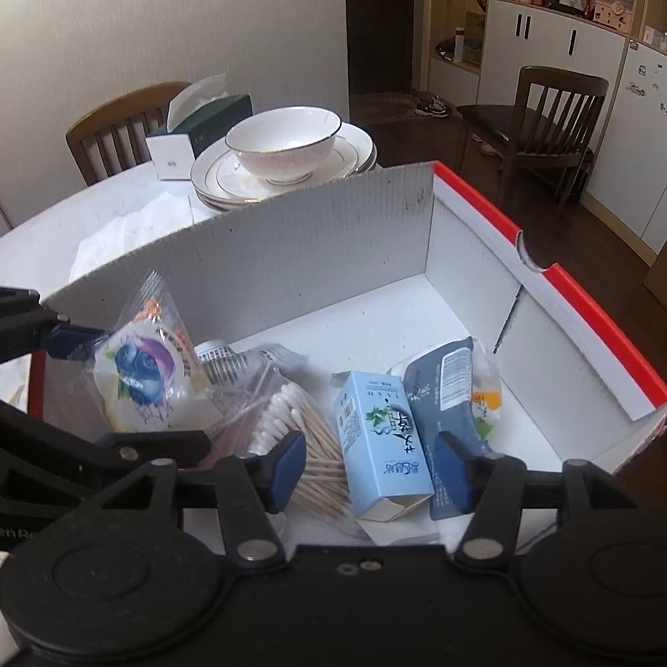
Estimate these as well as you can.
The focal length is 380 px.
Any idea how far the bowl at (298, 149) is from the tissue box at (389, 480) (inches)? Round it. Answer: Looks like 11 inches.
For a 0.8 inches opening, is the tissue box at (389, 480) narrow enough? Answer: No
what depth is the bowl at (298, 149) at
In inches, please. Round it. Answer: Depth: 12 inches.
